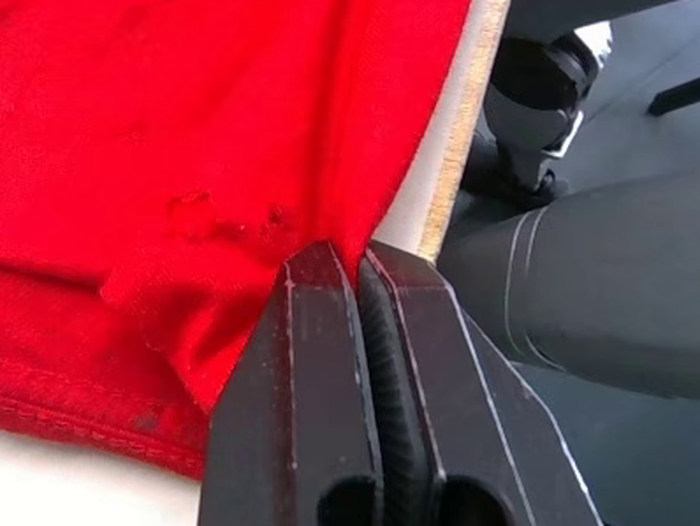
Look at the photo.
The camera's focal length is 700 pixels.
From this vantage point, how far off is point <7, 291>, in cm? Depth: 10.1 centimeters.
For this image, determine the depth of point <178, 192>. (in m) Somewhere near 0.107 meters.
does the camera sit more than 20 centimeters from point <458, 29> No
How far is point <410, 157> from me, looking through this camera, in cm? About 9.6 centimeters from the camera.
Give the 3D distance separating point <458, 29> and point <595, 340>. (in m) About 0.223 meters.
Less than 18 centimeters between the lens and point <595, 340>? No
